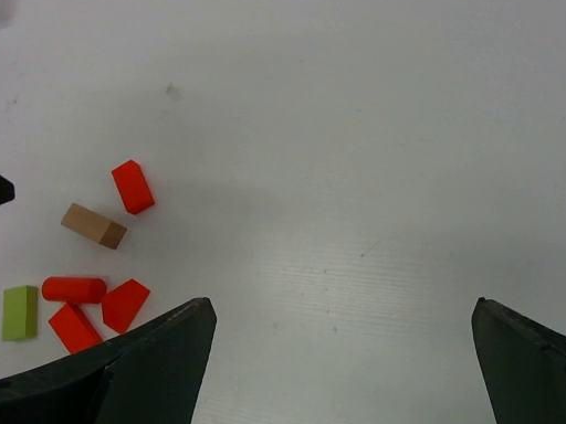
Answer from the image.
Going by the picture, should the red block seen at (128, 177) be shifted right or left to make it more off-centre? Return JSON.
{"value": "left"}

Reading the image from its right edge, does the red block seen at (128, 177) come later than the lime-green block seen at (20, 299)? Return JSON.
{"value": "no"}

With y measured upward from the image's bottom edge, which of the tan block seen at (80, 219) or the red cylinder seen at (76, 290) comes first when sorting by y ascending? Return JSON.
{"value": "the red cylinder"}

With col = int(2 * x / width), which index would the lime-green block seen at (20, 299) get, column 0 or column 1? Return JSON.
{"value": "column 0"}

